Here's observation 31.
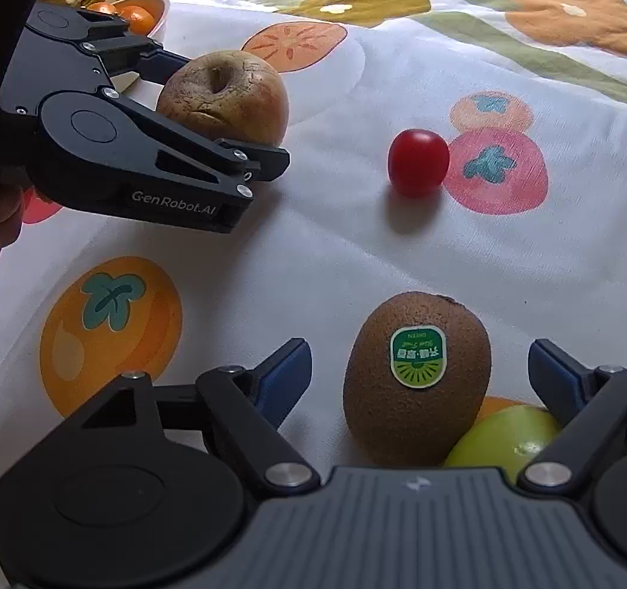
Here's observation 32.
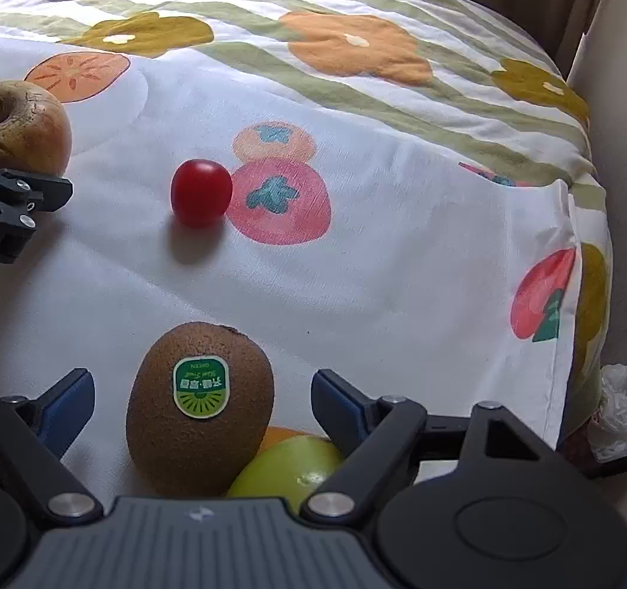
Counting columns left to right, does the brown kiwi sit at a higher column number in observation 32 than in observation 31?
No.
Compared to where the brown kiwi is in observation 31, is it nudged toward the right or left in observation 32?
Left.
